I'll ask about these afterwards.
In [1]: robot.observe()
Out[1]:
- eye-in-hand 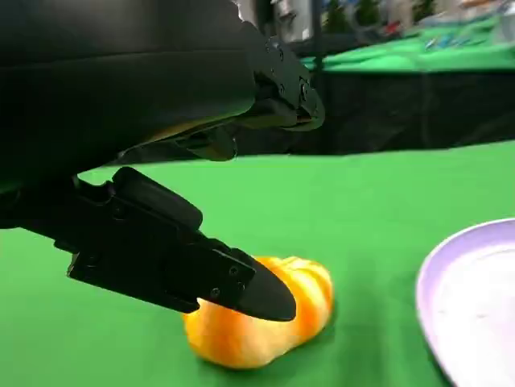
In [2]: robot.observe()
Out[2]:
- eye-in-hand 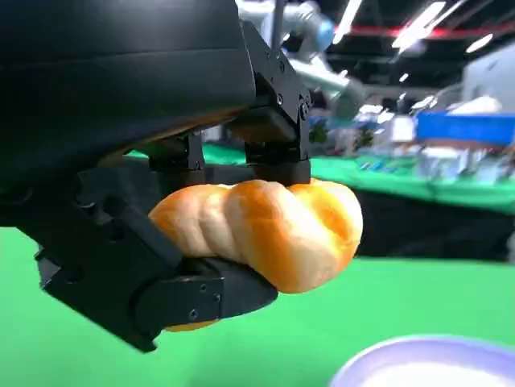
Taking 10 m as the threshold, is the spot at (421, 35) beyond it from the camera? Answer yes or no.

no

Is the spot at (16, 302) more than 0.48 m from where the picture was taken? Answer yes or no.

no

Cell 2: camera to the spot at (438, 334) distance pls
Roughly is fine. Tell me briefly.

0.28 m, roughly.

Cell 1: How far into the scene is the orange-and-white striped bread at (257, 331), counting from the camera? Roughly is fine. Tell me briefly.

Around 0.18 m.

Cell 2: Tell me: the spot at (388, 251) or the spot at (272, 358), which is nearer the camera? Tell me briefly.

The spot at (272, 358) is closest.

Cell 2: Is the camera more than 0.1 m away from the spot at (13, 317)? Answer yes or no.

yes

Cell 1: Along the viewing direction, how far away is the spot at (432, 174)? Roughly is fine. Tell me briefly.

Looks like 0.41 m.

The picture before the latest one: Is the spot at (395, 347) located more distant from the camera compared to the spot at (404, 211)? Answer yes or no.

no

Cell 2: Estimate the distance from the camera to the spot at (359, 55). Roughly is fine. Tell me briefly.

Maybe 5.03 m.

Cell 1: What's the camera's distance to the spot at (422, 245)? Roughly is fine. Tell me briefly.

Estimated at 0.28 m.

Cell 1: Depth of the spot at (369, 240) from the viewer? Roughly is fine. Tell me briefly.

Roughly 0.30 m from the viewpoint.

